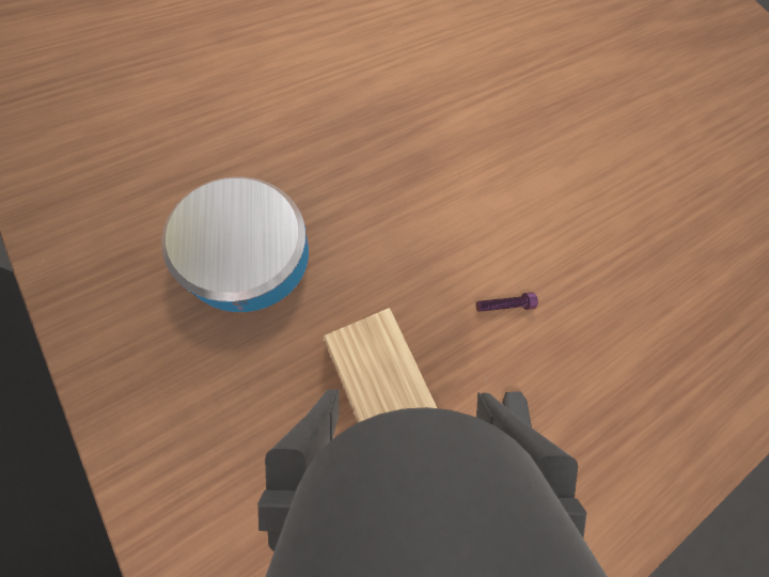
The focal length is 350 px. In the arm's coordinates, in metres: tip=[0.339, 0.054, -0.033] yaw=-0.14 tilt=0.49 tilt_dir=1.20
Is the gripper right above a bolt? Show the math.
Bolt: pixel (508, 302)
Spot straight below the gripper: (394, 403)
Gap right in the picture ≈ 0.085 m
Gap up in the picture ≈ 0.070 m
Picture right, in the arm's axes = (cos(yaw), sin(yaw)) = (cos(-0.14), sin(-0.14)) = (0.990, -0.140)
Picture up, in the arm's axes = (-sin(yaw), cos(yaw)) = (0.140, 0.990)
Move = gap right × picture right + gap up × picture up = 0.085 × (0.990, -0.140) + 0.070 × (0.140, 0.990) = (0.094, 0.057) m
Goal = tip + move = (0.339, 0.054) + (0.094, 0.057) = (0.433, 0.111) m
Distance to move = √(0.094² + 0.057²) = 0.110 m
Lined up (within 0.02 m)? 0.110 ≥ 0.02, so no
